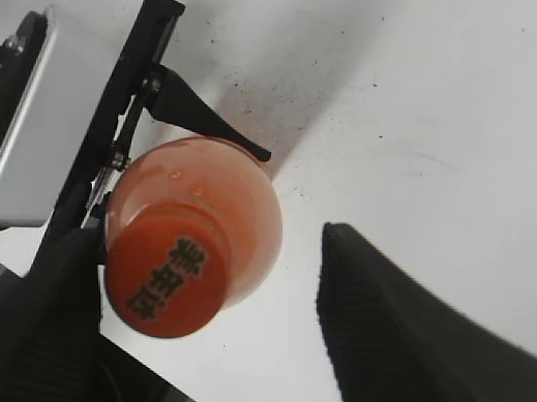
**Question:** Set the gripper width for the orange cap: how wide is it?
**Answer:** 1.1 in

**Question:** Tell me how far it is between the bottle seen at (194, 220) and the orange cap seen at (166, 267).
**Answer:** 0.5 in

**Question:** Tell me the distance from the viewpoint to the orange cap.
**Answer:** 4.3 in

